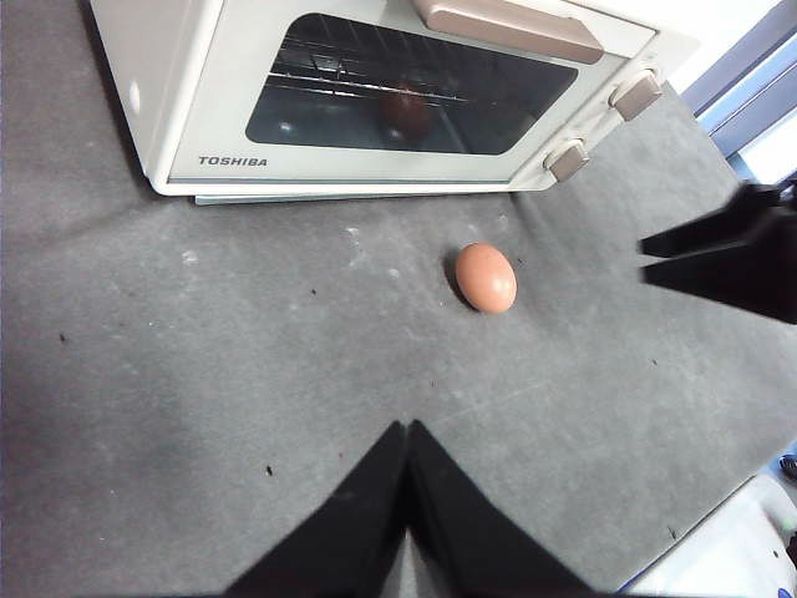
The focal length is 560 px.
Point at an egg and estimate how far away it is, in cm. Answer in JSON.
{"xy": [486, 274], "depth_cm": 43.8}
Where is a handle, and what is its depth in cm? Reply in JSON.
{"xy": [496, 21], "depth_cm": 27.1}
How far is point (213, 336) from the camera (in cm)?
32.6
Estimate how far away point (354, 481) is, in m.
0.094
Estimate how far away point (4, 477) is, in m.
0.244
